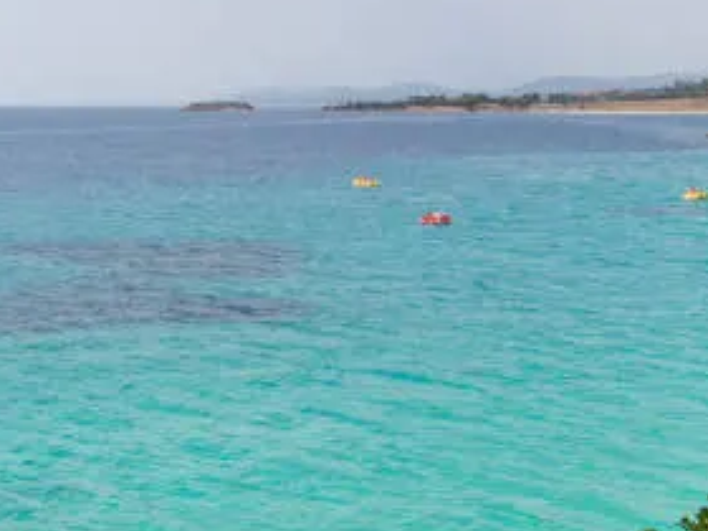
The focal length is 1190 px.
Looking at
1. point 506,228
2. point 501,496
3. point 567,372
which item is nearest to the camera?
point 501,496

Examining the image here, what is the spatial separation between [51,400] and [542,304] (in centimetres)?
1912

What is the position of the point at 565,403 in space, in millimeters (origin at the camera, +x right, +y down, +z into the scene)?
(5390, 3516, 29835)

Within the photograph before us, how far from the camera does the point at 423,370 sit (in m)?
33.9

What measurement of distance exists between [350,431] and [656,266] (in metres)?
27.2

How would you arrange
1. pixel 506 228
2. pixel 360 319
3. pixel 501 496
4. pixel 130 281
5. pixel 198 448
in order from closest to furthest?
1. pixel 501 496
2. pixel 198 448
3. pixel 360 319
4. pixel 130 281
5. pixel 506 228

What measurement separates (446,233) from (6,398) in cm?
3626

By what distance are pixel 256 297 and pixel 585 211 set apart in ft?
117

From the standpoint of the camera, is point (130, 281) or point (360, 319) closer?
point (360, 319)

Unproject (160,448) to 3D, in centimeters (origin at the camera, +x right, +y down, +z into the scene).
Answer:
(-448, 428, 2781)

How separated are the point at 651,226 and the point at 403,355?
3483 cm

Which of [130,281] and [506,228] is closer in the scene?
[130,281]

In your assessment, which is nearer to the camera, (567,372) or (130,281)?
(567,372)

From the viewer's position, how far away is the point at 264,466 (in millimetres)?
26029

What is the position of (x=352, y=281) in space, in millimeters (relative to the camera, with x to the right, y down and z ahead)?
(-28, 692, 48862)

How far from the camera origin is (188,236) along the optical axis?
6423 centimetres

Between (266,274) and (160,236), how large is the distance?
14.9 meters

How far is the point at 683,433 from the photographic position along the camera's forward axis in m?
26.5

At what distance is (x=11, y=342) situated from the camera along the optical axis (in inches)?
1530

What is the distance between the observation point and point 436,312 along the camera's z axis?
4231 centimetres

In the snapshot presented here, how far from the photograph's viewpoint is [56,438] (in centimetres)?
2889

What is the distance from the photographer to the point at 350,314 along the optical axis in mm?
41894

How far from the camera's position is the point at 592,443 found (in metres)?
26.3
